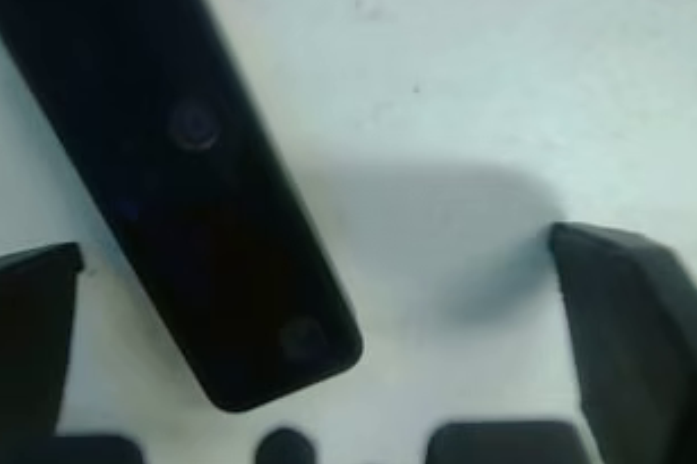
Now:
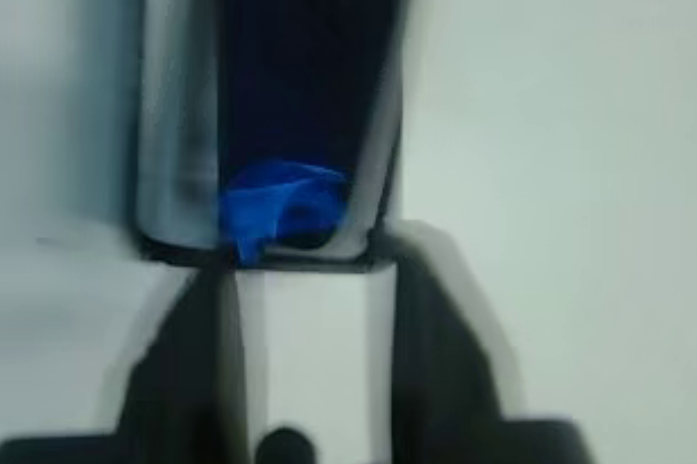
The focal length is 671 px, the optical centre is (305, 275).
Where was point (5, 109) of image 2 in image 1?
out of view
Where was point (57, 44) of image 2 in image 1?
out of view
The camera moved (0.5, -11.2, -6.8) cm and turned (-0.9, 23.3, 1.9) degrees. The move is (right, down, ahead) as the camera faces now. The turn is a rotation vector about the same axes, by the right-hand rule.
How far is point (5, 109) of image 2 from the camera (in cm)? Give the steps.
Same point in image 1: out of view, so can't triangulate
Estimated depth ~ 12.3 cm
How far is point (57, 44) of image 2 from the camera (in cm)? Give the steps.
Same point in image 1: out of view, so can't triangulate
Estimated depth ~ 12.3 cm
